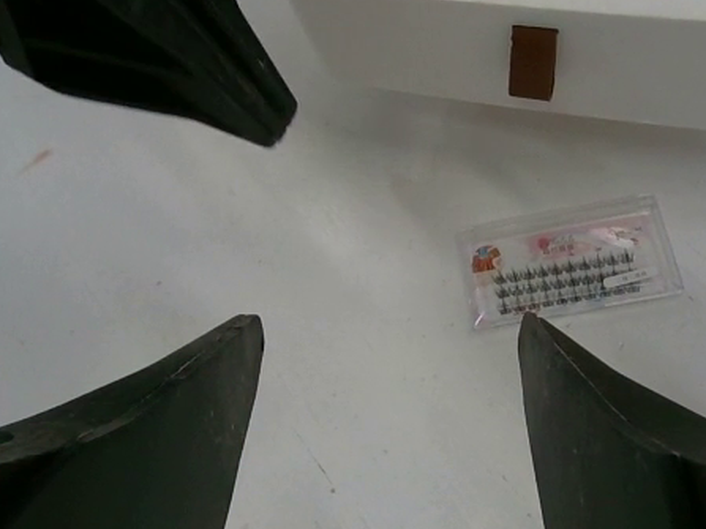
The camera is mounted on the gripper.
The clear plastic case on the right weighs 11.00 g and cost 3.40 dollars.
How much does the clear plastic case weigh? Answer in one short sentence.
The clear plastic case weighs 11.00 g.

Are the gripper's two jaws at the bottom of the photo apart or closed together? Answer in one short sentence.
The two jaws are apart.

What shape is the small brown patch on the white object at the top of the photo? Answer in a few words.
A rectangle

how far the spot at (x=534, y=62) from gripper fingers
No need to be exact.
18 cm

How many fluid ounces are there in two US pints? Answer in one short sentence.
There are 32 US fluid ounces in two US pints.

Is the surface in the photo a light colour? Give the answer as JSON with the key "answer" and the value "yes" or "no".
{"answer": "yes"}

